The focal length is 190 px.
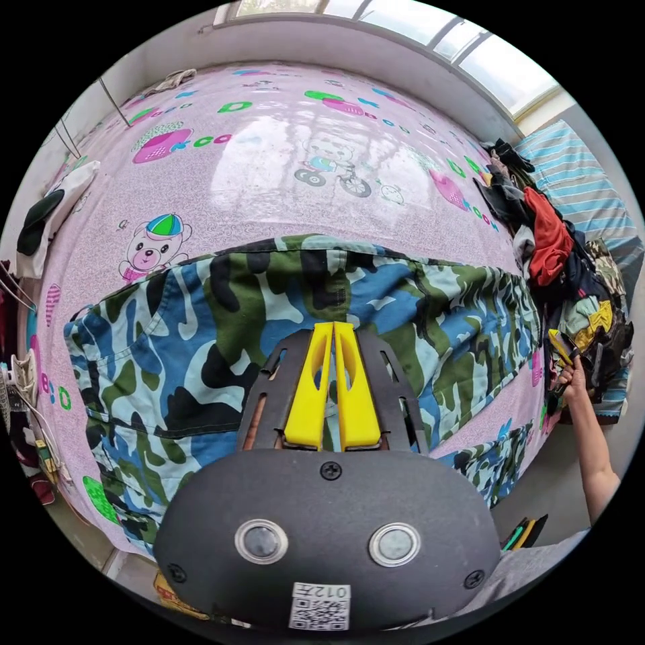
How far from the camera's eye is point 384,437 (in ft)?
0.199

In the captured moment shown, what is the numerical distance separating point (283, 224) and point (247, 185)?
0.085 metres

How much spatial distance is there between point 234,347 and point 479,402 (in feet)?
1.179

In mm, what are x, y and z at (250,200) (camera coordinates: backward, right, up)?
(-192, -95, 157)

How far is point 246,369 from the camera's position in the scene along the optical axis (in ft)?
0.531

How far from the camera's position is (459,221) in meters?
0.300

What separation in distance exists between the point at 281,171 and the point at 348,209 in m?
0.114

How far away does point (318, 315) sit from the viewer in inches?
7.21

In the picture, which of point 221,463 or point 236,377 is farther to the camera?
point 236,377

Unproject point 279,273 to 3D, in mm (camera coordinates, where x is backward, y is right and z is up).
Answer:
(-157, -41, 47)

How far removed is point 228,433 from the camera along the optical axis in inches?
5.80

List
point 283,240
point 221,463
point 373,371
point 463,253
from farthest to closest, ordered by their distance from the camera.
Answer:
point 463,253
point 283,240
point 373,371
point 221,463

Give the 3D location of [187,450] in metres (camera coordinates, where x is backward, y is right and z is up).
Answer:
(-0.126, -0.132, -0.117)

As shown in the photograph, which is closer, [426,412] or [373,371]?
[373,371]

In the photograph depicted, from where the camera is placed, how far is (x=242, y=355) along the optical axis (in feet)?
0.522

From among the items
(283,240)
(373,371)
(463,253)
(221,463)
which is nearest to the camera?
(221,463)

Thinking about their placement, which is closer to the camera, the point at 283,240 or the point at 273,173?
the point at 283,240

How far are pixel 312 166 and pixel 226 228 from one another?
0.545 ft

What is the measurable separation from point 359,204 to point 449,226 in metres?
0.191

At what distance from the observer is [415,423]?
0.211 ft

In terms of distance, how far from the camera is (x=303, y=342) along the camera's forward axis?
102 mm

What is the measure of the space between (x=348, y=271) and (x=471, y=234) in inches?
13.54

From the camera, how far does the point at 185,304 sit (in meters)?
0.145
